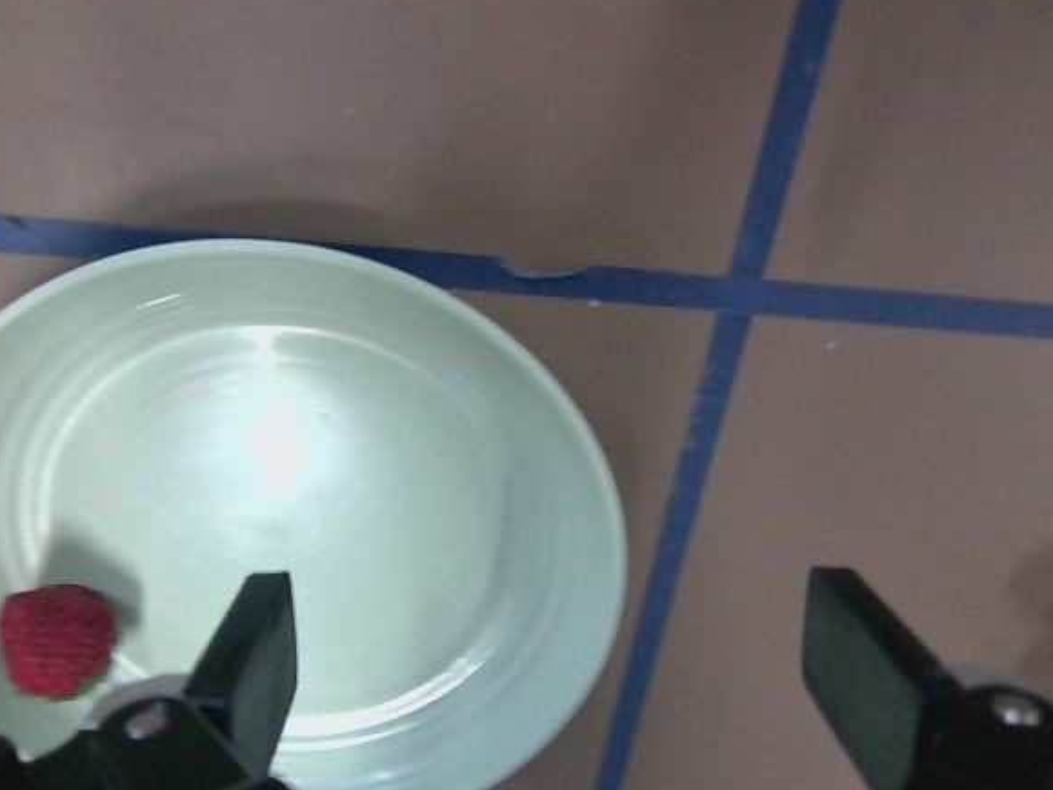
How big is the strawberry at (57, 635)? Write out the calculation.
True size ≈ 3.1 cm
Endpoints: (57, 585), (57, 698)
Apparent size = 698 − 585 = 113 px
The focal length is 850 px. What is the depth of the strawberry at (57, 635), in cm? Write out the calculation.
Depth = focal length × true size ÷ apparent size = 850 × 3.1 ÷ 113 = 23.3 cm
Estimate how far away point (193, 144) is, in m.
0.20
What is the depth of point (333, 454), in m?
0.24
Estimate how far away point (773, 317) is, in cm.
22.7
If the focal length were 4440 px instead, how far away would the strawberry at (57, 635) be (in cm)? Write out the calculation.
Depth = focal length × true size ÷ apparent size = 4440 × 3.1 ÷ 113 = 121.8 cm
